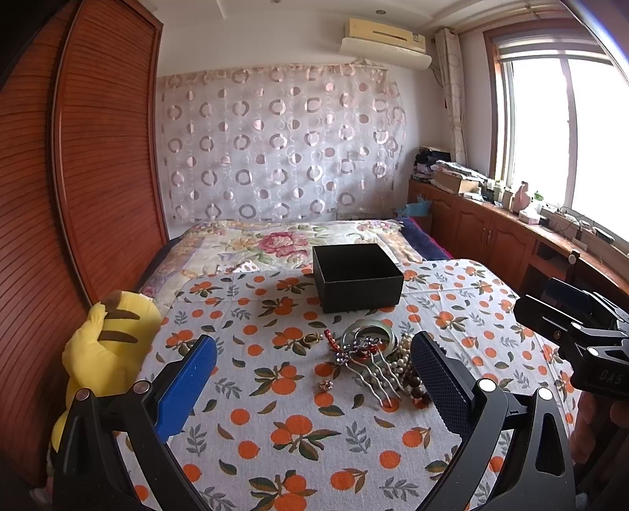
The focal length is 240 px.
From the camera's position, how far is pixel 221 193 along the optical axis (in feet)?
6.674

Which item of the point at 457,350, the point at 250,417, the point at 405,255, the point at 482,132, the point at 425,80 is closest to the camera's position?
the point at 250,417

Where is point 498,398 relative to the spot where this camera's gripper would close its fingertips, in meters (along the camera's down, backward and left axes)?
(0.008, 0.078, -0.060)

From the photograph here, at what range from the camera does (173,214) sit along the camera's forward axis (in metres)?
2.021

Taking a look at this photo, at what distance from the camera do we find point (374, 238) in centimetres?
134.5

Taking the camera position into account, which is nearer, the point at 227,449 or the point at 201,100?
the point at 227,449

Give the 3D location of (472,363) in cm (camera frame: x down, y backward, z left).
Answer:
(13.1, -25.9, -21.6)

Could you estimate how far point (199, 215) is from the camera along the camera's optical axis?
208.7 centimetres

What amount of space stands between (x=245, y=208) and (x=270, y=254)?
3.798ft

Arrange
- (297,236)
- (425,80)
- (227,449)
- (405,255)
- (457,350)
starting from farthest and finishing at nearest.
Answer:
1. (425,80)
2. (297,236)
3. (405,255)
4. (457,350)
5. (227,449)

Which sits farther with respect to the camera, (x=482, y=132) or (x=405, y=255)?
(x=482, y=132)

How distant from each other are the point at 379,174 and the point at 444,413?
7.686 ft

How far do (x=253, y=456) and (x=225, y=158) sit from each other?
2194 mm

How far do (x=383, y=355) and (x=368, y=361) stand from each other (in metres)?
0.019

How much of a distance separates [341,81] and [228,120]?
106.1 cm

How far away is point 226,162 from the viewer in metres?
1.910

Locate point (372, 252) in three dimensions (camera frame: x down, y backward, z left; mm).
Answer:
(-30, -459, -112)

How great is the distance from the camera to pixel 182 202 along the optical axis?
1.995m

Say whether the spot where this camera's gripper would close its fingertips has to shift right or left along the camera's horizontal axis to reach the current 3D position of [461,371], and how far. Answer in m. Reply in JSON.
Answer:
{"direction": "right", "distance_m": 0.056}

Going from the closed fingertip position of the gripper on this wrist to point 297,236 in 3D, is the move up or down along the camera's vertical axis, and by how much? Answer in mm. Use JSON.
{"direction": "up", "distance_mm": 211}

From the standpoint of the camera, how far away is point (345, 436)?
0.642 feet

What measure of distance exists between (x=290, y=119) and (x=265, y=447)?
2.205 meters

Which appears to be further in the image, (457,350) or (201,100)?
(201,100)

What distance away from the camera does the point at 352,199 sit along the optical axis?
7.332 ft

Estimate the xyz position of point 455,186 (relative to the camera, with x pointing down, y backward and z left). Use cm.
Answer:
(-63.8, -159.3, -111.1)

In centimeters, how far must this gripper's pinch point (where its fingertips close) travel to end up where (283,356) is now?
18.3

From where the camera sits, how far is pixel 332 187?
85.65 inches
